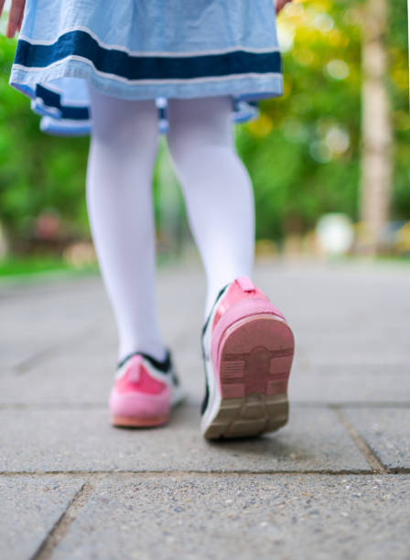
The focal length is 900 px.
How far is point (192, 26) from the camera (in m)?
0.893
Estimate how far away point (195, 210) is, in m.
0.960
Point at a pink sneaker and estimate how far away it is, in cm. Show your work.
Position in the image: (244, 362)
Opposite edges: (241, 436), (246, 276)
Size in pixels = √((246 − 241)² + (436 − 276)²) = 160 px
True size ≈ 15.0 cm
Distance from the camera = focal length × true size ÷ size in pixels = 900 × 15.0 ÷ 160 = 84.4 cm
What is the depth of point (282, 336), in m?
0.833
